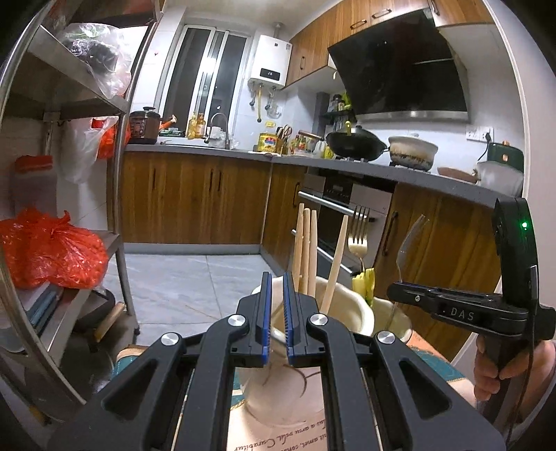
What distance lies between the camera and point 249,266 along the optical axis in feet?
4.986

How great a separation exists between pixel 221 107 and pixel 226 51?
2.235 ft

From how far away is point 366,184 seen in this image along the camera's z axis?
0.734 meters

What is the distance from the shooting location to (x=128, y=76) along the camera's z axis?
1.038ft

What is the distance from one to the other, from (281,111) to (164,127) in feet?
3.808

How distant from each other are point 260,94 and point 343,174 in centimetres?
149.5

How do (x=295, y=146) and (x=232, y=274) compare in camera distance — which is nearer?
(x=232, y=274)

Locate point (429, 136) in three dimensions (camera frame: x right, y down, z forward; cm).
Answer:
(89.0, -53.0, 91.1)

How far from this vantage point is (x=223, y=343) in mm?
66

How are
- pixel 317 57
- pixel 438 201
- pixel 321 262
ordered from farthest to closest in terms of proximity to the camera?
1. pixel 317 57
2. pixel 321 262
3. pixel 438 201

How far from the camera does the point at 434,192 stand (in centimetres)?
47.2

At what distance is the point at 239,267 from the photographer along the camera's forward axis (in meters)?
1.473

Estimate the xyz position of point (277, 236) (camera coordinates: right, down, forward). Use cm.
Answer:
(1.2, 5.5, 143.1)

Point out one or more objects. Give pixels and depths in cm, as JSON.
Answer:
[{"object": "black wok", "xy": [354, 142], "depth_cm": 102.4}, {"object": "worktop", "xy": [208, 149], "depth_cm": 131.1}, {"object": "white pot", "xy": [413, 152], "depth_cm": 71.6}]

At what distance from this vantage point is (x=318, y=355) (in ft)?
0.218

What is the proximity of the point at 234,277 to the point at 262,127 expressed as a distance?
1428mm

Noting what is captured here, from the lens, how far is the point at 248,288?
4.142 ft

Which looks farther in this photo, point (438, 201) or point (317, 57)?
point (317, 57)
